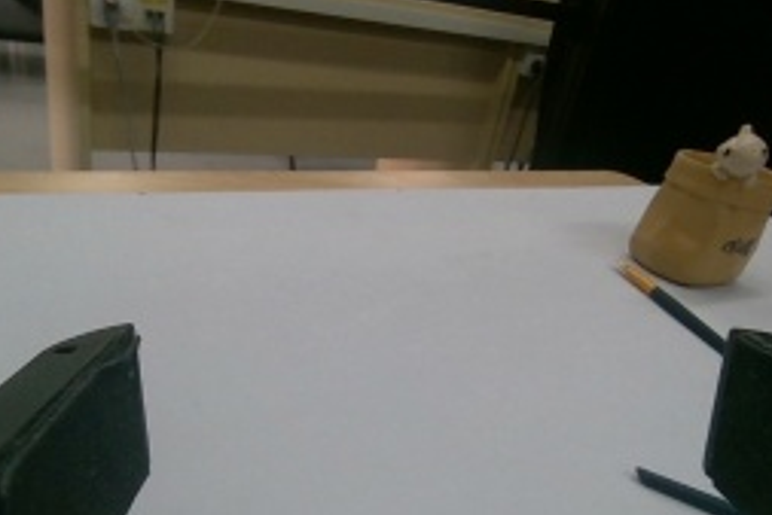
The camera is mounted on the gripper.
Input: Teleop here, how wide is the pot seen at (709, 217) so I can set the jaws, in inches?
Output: 3 inches
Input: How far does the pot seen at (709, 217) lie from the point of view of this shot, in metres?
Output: 0.43 metres
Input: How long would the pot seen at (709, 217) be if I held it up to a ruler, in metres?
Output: 0.11 metres
